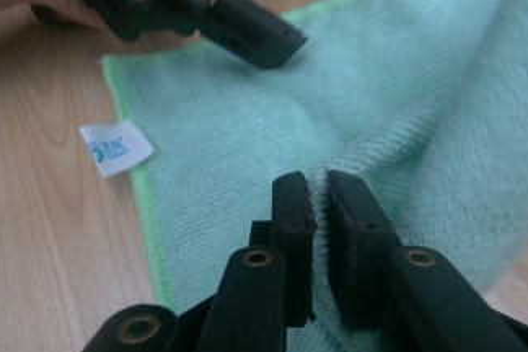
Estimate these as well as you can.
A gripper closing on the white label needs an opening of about 24 millimetres.
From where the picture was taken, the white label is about 155 millimetres away.
